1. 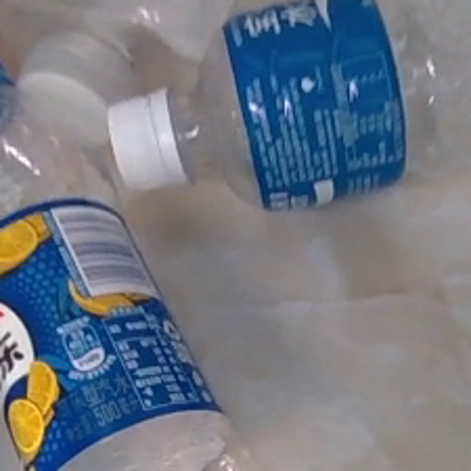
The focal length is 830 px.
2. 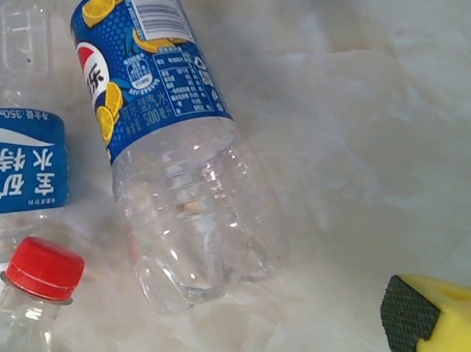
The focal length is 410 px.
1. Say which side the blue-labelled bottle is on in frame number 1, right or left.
Right.
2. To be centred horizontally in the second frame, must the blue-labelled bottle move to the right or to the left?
Right.
